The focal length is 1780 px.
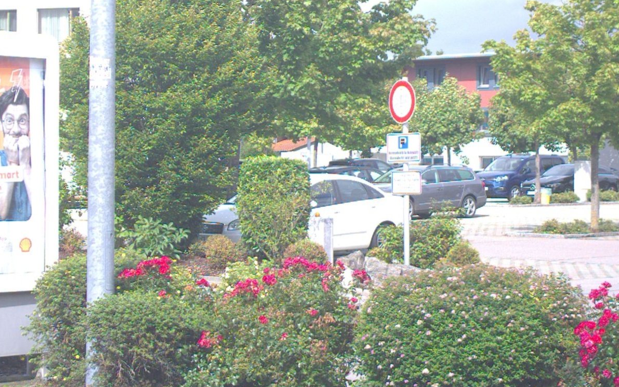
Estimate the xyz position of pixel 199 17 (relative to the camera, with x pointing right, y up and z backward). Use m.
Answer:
(-1.63, 2.60, -26.49)

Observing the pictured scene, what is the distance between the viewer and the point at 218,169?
87.4 ft

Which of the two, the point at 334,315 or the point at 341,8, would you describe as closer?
the point at 334,315

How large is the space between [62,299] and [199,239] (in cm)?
1504

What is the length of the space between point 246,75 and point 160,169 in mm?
1900

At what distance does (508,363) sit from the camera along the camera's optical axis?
1021 cm

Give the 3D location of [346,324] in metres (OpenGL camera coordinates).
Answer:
(0.22, -0.78, -10.68)

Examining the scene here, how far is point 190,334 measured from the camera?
1158 cm

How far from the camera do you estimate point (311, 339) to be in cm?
1106

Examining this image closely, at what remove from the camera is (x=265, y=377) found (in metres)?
11.1

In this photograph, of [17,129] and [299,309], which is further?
[17,129]

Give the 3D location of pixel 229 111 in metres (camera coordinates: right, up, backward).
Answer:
(-1.18, 1.21, -26.47)

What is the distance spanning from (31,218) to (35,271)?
16.1 inches

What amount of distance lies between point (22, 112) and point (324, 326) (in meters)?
3.86

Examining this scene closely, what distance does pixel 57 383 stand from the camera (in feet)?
44.8

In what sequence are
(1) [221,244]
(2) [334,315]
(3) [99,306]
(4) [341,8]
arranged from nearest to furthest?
(2) [334,315]
(3) [99,306]
(1) [221,244]
(4) [341,8]

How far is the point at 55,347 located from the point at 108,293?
1659 millimetres

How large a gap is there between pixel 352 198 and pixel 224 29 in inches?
181

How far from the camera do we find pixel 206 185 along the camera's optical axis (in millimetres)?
26740

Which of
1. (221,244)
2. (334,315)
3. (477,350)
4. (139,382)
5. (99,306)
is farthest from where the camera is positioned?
(221,244)

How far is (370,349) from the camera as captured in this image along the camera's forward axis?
10.7m

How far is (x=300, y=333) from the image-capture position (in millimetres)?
10953

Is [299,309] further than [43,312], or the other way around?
[43,312]
